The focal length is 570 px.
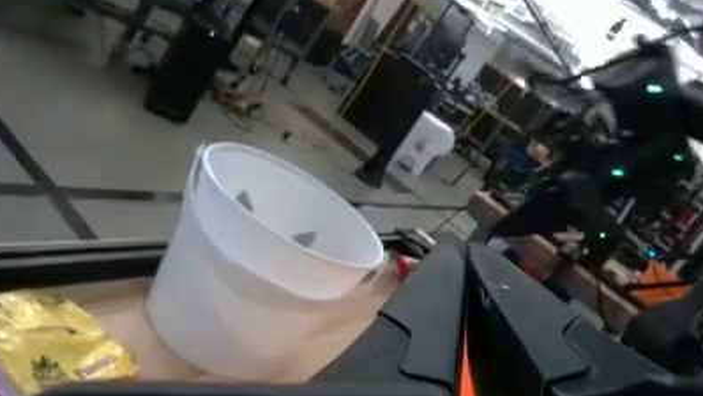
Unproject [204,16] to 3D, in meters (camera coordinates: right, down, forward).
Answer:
(-0.935, -1.165, 3.744)

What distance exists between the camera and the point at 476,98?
4955 millimetres

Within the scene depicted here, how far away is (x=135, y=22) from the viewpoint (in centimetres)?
403.8

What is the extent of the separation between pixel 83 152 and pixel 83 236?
0.629 metres

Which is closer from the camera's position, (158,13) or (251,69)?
(158,13)

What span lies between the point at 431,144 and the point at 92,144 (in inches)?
114.63

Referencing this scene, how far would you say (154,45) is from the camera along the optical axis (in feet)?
14.024

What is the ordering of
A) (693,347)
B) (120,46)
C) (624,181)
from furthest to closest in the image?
(120,46)
(693,347)
(624,181)

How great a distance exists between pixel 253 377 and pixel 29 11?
394.2 cm

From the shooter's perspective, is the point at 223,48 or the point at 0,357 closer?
the point at 0,357

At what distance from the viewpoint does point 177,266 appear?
393 millimetres

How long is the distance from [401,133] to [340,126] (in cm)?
61.7

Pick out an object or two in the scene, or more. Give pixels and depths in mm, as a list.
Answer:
- white cup [262, 266]: 358 mm
- yellow candy [45, 342]: 328 mm

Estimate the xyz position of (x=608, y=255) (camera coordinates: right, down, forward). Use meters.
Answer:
(0.849, 0.191, 1.815)

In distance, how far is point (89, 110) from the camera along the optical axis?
2942mm

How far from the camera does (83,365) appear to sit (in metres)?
0.336

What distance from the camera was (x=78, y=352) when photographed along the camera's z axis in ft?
1.115

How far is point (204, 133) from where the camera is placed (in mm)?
3581
